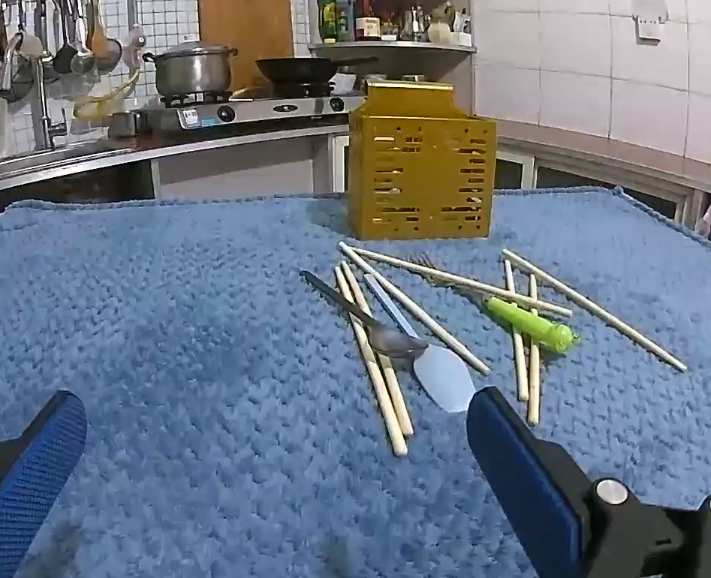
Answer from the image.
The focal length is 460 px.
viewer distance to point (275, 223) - 524 millimetres
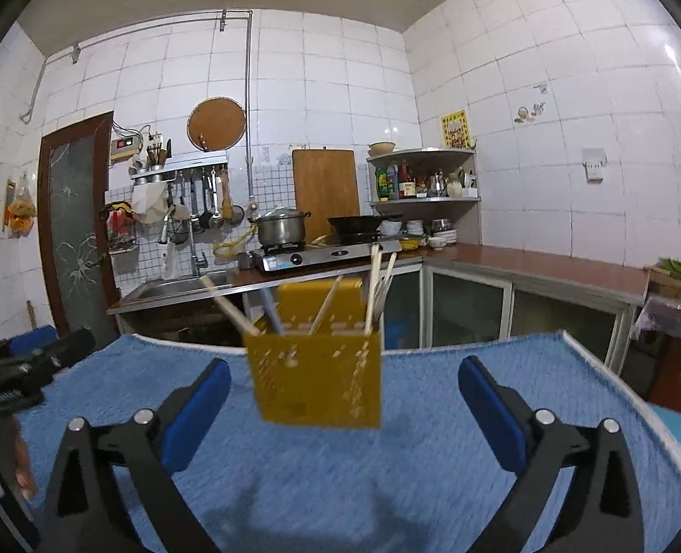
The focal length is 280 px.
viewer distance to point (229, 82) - 1358 millimetres
